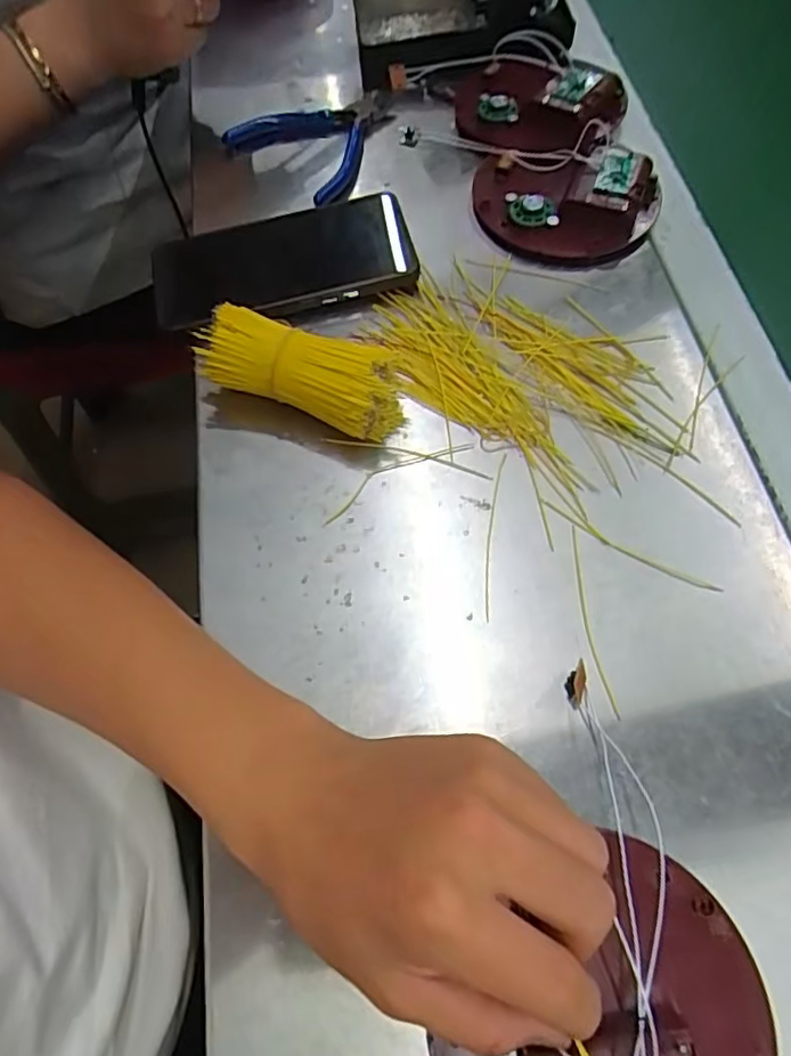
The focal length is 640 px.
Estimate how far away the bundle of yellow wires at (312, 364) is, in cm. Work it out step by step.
Edge pixels: (196, 335), (403, 417)
Physical size ≈ 12.3 cm
Apparent size = √((403 − 196)² + (417 − 335)²) = 223 px
Distance from the camera = focal length × physical size / apparent size = 640 × 12.3 / 223 = 35.3 cm
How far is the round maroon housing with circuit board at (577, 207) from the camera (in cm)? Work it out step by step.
Edge pixels: (473, 214), (662, 201)
Physical size ≈ 11.9 cm
Apparent size = √((662 − 473)² + (214 − 201)²) = 189 px
Distance from the camera = focal length × physical size / apparent size = 640 × 11.9 / 189 = 40.3 cm
